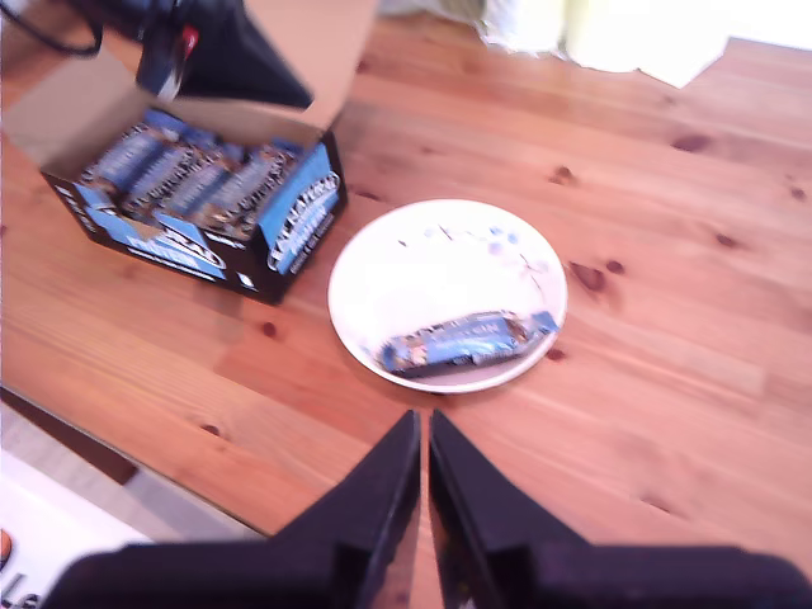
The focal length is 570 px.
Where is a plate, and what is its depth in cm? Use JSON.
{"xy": [449, 259], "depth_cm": 52.4}
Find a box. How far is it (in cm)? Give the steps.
Pixel: (85, 104)
Edge pixels: (16, 106), (338, 153)
Span in pixels = √((338 − 16)² + (153 − 106)²) = 325 px
Actual span ≈ 29.0 cm
Distance = focal length × actual span ÷ span in pixels = 570 × 29.0 ÷ 325 = 50.9 cm
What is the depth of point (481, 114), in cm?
66.1
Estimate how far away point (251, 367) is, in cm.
48.4
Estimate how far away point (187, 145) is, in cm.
59.5
